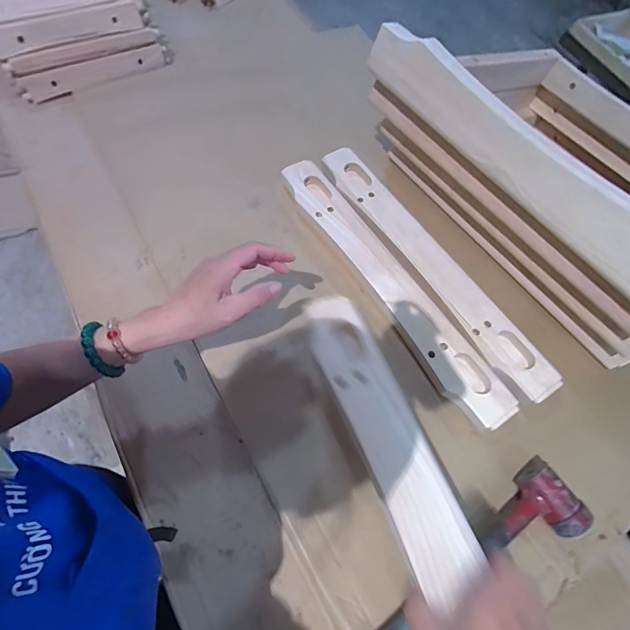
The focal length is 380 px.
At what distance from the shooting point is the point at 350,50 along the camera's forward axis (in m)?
0.938

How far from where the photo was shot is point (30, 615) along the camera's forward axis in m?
0.176

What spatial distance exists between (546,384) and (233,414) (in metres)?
0.400

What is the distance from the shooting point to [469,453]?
47.4 centimetres

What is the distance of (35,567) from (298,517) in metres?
0.279

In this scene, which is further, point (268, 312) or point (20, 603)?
point (268, 312)

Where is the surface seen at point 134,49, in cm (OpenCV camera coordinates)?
(-34.6, -51.0, 72.4)

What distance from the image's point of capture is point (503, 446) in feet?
1.566

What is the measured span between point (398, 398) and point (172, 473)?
27.2cm

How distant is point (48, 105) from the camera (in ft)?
2.335

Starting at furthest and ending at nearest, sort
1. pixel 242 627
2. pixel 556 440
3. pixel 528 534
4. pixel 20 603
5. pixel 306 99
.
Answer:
pixel 306 99 → pixel 556 440 → pixel 528 534 → pixel 242 627 → pixel 20 603

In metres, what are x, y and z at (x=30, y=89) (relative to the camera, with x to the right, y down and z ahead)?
(-0.520, -0.412, 0.689)

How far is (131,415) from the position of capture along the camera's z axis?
1.507 feet

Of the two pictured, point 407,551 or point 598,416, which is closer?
point 407,551

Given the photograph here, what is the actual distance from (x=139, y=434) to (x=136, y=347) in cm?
16.0

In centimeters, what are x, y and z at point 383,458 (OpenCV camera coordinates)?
(6.5, 13.6, 35.7)

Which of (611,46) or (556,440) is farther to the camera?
(611,46)

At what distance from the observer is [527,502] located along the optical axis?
422 millimetres

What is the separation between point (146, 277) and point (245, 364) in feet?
0.666

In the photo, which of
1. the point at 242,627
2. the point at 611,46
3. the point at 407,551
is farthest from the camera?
the point at 611,46

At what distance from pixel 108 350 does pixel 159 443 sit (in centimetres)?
16.0

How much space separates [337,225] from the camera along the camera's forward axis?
584 mm

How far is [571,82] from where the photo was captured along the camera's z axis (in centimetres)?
60.6
